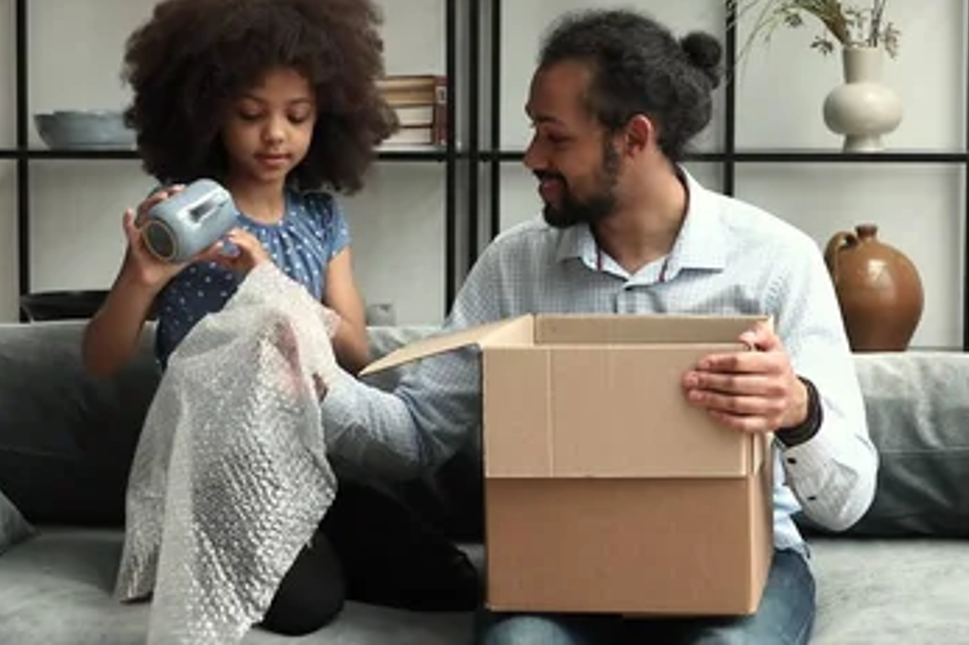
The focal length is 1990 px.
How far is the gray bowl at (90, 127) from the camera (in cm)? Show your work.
Opposite edges: (36, 130), (134, 130)
True size ≈ 22.9 cm
Apparent size = 134 − 36 = 98 px
Depth = focal length × true size ÷ apparent size = 1990 × 22.9 ÷ 98 = 465.0 cm
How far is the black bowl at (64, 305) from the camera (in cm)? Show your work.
Opposite edges: (19, 307), (103, 303)
True size ≈ 15.1 cm
Apparent size = √((103 − 19)² + (307 − 303)²) = 84 px
Depth = focal length × true size ÷ apparent size = 1990 × 15.1 ÷ 84 = 357.7 cm
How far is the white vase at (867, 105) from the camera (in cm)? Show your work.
Opposite edges: (860, 46), (860, 151)
True size ≈ 24.0 cm
Apparent size = 151 − 46 = 105 px
Depth = focal length × true size ÷ apparent size = 1990 × 24.0 ÷ 105 = 454.9 cm
